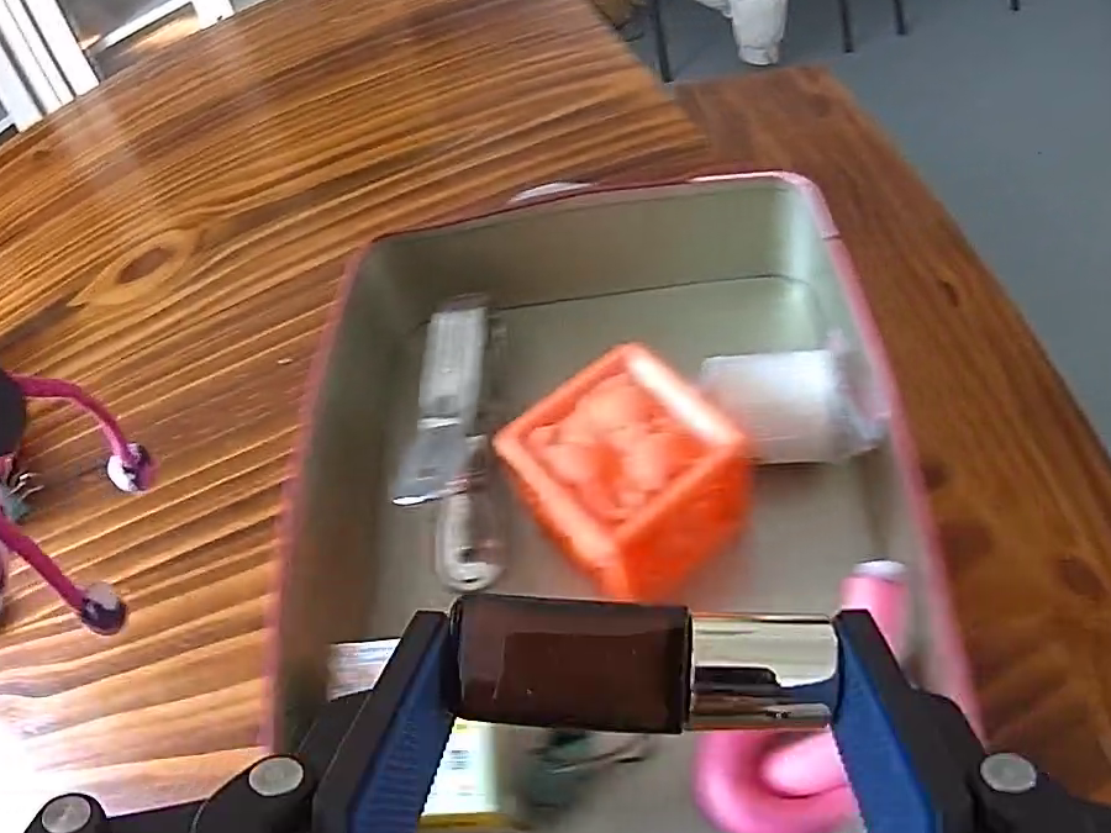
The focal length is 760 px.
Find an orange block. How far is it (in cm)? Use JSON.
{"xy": [630, 470], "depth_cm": 21.0}
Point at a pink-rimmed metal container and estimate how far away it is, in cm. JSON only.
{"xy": [726, 264], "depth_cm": 30.8}
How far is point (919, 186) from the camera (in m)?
0.793
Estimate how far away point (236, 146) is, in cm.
45.6
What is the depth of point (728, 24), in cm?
189.4
